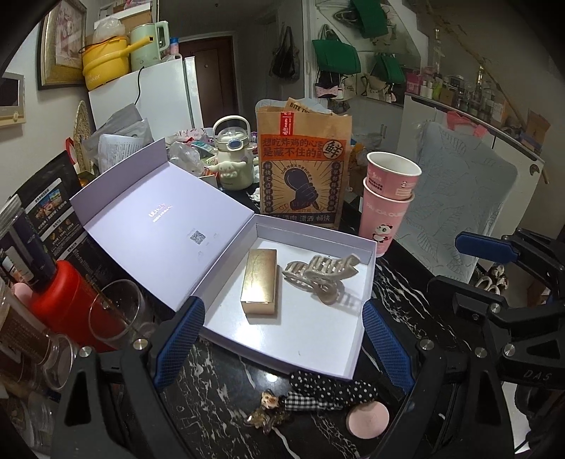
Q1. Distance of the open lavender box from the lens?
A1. 25.8 centimetres.

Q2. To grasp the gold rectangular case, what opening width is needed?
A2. 4.8 centimetres.

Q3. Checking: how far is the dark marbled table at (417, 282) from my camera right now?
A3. 32.7 centimetres.

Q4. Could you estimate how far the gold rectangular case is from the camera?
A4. 29.4 centimetres.

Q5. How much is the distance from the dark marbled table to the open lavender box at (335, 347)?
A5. 19.5 centimetres.

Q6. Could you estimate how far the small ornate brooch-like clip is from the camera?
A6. 18.0 centimetres.

